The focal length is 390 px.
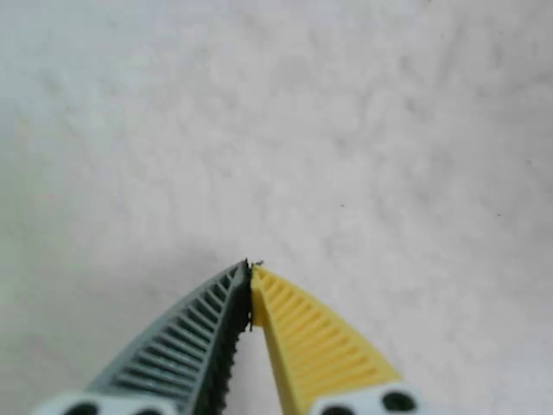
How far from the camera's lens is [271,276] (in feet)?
0.39

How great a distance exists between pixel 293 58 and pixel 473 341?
0.12 metres

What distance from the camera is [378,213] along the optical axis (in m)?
0.14

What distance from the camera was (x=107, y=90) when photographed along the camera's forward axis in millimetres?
157

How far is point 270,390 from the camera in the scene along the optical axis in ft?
0.43

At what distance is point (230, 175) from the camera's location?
14.6 cm

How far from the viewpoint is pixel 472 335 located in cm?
13.0

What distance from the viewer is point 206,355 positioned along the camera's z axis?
0.09 meters

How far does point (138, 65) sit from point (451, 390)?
0.541 feet

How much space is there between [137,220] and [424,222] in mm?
104

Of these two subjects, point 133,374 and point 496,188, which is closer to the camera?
point 133,374

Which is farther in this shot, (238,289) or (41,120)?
(41,120)

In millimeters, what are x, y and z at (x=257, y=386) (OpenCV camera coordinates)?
(-7, 59, 133)

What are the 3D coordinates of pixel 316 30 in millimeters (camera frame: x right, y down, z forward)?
(15, -69, 151)

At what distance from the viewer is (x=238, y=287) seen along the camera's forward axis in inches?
4.48

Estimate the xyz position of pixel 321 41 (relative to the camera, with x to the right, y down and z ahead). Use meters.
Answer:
(0.017, -0.065, 0.150)

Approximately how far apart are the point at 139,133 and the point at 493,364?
150 mm

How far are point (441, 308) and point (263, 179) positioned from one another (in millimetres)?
76

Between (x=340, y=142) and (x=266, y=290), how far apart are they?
0.207 ft
